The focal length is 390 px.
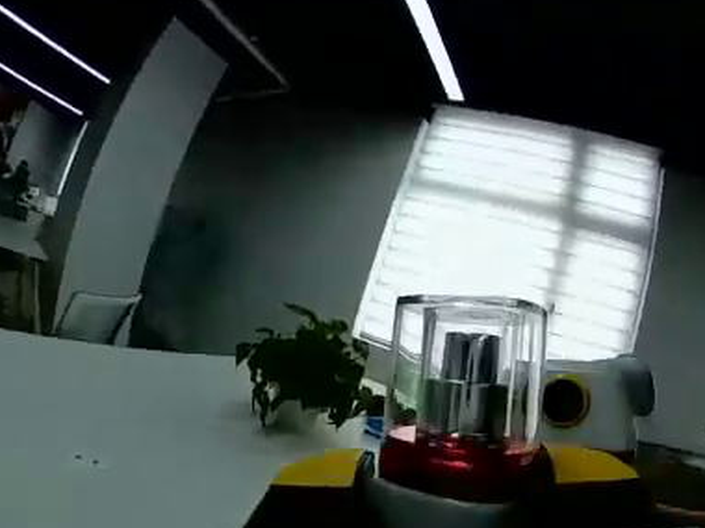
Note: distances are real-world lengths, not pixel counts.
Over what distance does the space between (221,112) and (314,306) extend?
2471mm

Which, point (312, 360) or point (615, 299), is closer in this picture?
point (312, 360)

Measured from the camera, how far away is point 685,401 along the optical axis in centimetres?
159.5

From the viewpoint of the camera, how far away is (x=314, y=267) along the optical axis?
2.90m

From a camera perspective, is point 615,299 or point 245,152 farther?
point 245,152

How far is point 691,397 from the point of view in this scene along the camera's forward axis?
62.27 inches

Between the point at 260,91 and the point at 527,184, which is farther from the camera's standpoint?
the point at 260,91

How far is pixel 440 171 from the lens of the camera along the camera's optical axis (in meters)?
2.73

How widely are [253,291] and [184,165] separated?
178.1cm

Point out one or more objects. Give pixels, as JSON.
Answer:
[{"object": "windows", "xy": [518, 225]}]

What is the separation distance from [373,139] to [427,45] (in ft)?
3.67

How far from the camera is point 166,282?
3550mm

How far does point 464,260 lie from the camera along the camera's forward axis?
2509mm

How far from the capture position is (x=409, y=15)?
1.72 meters

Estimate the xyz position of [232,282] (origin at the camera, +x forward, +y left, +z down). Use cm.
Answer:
(318.6, 101.4, 14.8)

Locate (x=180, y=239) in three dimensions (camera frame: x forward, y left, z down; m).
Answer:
(3.576, 1.699, -0.232)

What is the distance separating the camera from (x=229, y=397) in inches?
44.33

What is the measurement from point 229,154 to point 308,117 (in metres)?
0.89
